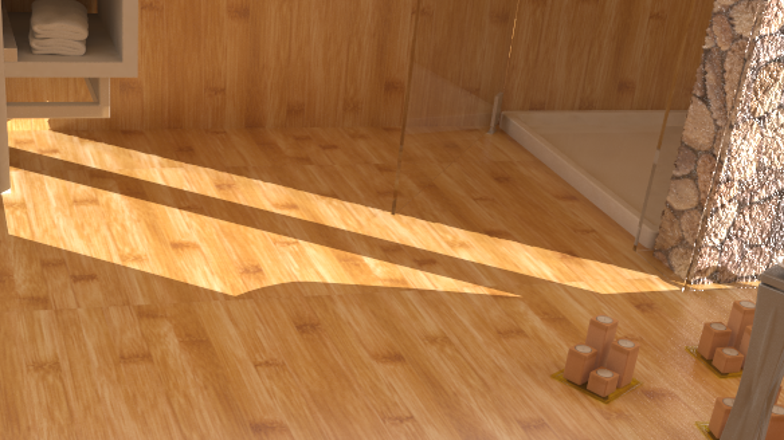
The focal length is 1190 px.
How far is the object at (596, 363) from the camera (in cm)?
245.4
